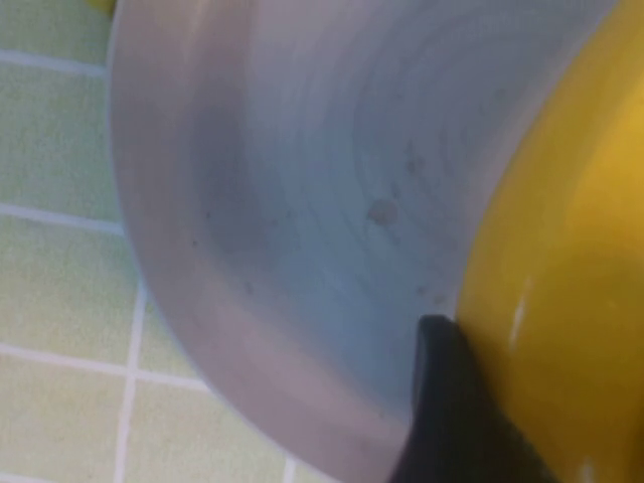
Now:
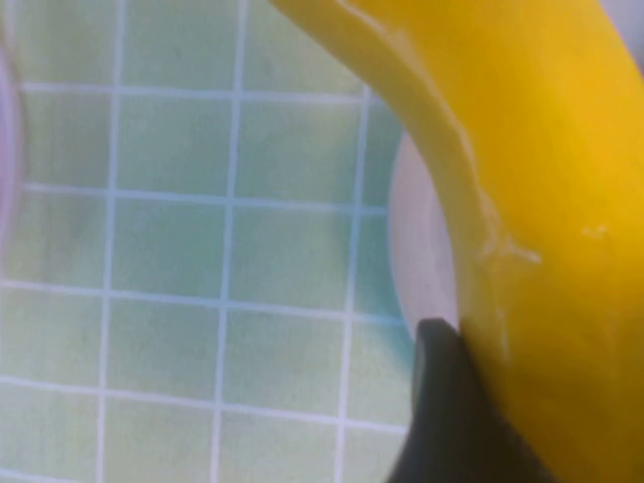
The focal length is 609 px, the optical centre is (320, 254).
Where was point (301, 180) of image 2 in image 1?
[90, 33]
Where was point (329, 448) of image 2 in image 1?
[113, 405]
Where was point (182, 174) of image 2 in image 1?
out of view
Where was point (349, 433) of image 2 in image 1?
[141, 387]
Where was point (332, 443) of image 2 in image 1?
[117, 399]
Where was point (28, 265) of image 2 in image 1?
out of view
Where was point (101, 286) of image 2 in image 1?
out of view
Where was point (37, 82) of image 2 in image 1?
out of view
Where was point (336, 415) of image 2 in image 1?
[125, 363]
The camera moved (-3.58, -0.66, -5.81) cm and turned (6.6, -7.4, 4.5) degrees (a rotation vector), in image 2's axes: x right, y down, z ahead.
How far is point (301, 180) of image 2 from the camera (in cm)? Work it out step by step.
In image 1: (90, 33)
Lens distortion: small
Corrected for the turn = (90, 33) rotated by (-6.6, 7.4, -4.5) degrees = (169, 131)
Shift in x = 169 − 301 = -132 px
Pixels from centre = 169 − 320 = -151 px
Depth = (focal length × move right − pixels from centre × move ahead) / shift = (609 × (-3.58) − (-151) × (-5.81)) / (-132) = (-2180.22 − 877.31) / (-132) = -3057.53 / (-132) = 23.2 cm
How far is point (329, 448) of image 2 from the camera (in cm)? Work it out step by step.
In image 1: (113, 405)
Lens distortion: small
Corrected for the turn = (113, 405) rotated by (-6.6, 7.4, -4.5) degrees = (207, 488)
Shift in x = 207 − 329 = -122 px
Pixels from centre = 207 − 320 = -113 px
Depth = (focal length × move right − pixels from centre × move ahead) / shift = (609 × (-3.58) − (-113) × (-5.81)) / (-122) = (-2180.22 − 656.53) / (-122) = -2836.75 / (-122) = 23.3 cm
